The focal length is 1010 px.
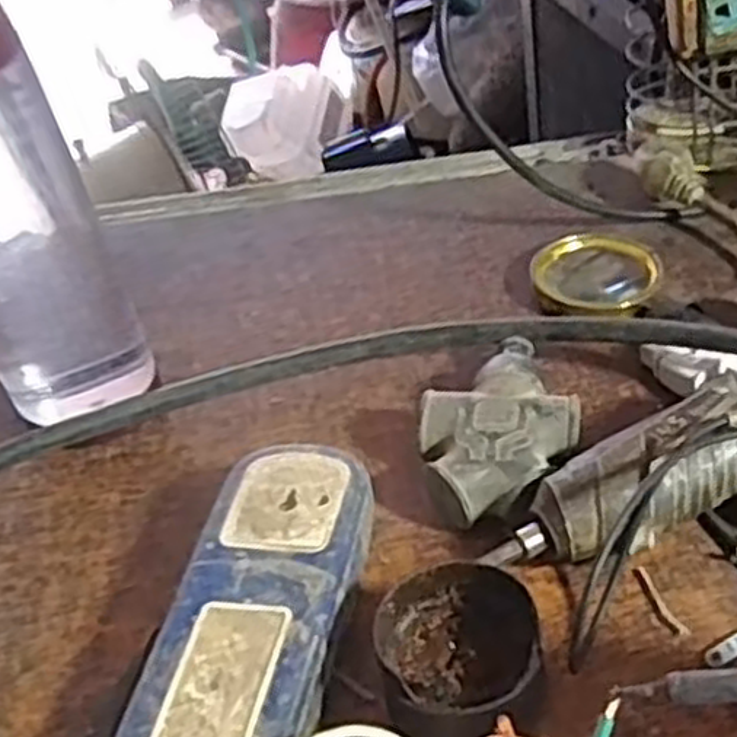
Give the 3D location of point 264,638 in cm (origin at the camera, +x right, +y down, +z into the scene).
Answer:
(-3.6, 9.6, 35.9)

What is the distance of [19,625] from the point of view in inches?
16.59

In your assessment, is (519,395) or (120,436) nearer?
(519,395)

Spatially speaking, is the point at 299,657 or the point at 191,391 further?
the point at 191,391

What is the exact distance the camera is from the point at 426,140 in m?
1.949

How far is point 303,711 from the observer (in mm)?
340

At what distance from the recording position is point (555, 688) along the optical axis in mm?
359

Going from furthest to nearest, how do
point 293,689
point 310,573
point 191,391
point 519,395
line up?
point 191,391
point 519,395
point 310,573
point 293,689

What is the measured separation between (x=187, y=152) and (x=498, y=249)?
1084 mm

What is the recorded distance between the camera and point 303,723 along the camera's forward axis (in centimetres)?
33.6

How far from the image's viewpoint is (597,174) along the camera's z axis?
0.608 m

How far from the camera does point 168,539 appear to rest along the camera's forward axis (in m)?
0.446

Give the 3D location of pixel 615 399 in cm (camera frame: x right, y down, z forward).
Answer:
(11.7, 1.5, 46.7)

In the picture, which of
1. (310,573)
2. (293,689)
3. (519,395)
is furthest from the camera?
(519,395)

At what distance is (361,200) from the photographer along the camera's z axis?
0.626m

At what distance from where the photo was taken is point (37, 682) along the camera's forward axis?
15.72 inches

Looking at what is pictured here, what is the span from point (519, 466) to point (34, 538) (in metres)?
0.211

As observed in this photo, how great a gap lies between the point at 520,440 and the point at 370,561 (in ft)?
0.261

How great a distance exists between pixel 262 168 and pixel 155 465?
1547mm

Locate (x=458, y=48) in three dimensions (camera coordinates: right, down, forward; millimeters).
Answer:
(167, -563, 1852)

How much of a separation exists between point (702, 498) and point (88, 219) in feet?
0.886

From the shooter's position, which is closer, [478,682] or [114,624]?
[478,682]

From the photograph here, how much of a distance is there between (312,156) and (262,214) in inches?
55.81
